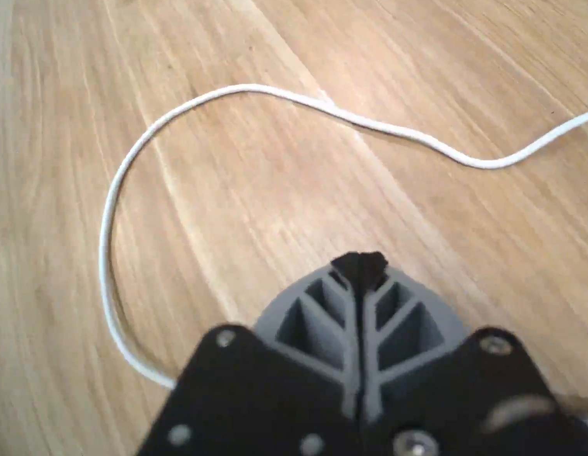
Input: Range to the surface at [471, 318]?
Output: 5.3 inches.
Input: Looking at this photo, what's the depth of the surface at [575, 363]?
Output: 4.6 inches.
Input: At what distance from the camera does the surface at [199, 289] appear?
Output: 6.8 inches.
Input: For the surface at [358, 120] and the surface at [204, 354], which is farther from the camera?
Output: The surface at [358, 120].
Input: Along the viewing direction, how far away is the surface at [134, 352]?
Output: 6.9 inches.
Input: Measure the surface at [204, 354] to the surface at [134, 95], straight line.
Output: 7.5 inches.
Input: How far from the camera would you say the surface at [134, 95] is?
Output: 8.7 inches.
